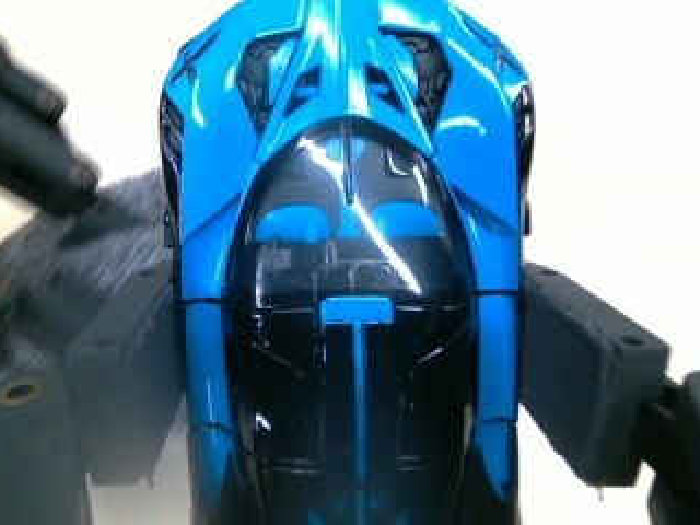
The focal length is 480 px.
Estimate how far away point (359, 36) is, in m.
0.077
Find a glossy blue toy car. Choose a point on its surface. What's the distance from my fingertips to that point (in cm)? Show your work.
Where the fingertips would meet: pixel (336, 289), depth ~ 11.2 cm
Glossy blue toy car: pixel (348, 114), depth ~ 7.5 cm
Ahead = object depth - fingertip depth = 7.5 - 11.2 = -3.7 cm
Right of the fingertips ~ -0.1 cm
Down from the fingertips ~ -3.0 cm
Total distance = sqrt(ahead**2 + right**2 + down**2) = sqrt((-3.7)**2 + (-0.1)**2 + (-3.0)**2) = 4.8 cm
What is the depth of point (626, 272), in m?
0.197
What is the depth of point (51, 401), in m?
0.058
